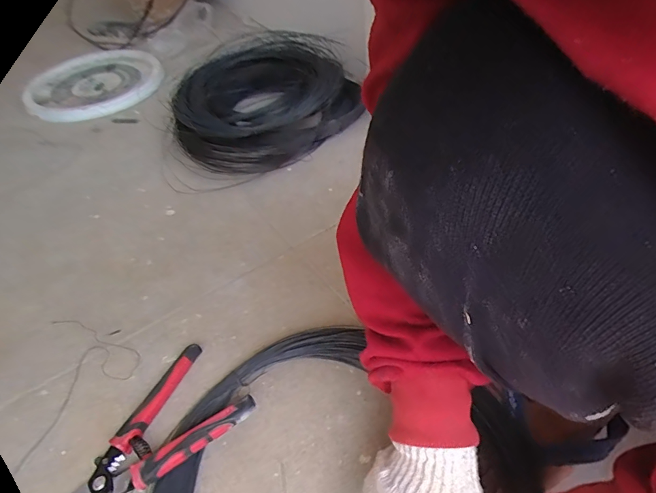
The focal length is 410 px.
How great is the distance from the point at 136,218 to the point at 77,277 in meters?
0.122

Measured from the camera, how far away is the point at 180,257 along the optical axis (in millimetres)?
583

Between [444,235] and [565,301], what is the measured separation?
0.044 metres

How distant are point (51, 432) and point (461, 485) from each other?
1.325 ft

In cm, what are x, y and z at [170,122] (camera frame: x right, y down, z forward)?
(-27.5, -21.7, 71.7)

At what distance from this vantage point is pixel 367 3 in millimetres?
857

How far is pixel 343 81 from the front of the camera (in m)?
0.751

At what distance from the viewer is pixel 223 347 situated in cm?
48.2

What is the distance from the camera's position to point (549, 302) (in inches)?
5.27

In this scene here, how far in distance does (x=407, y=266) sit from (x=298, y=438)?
12.53 inches

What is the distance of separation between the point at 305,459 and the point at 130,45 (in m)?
1.049

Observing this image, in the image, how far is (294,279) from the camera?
0.548 m

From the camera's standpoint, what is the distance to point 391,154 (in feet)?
0.465

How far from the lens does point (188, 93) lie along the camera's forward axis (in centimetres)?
78.7

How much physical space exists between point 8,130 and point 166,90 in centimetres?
35.6

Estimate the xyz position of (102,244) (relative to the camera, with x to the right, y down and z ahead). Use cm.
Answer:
(-33.0, -0.2, 60.2)

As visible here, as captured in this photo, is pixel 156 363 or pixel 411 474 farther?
pixel 156 363

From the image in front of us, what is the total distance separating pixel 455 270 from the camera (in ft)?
0.461

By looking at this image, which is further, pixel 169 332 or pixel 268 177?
pixel 268 177

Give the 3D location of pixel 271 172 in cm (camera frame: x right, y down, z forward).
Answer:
(-9.5, -12.3, 68.4)

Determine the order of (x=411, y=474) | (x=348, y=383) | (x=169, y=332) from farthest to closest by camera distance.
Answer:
(x=169, y=332) → (x=348, y=383) → (x=411, y=474)

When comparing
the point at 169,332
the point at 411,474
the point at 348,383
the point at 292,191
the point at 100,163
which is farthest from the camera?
the point at 100,163
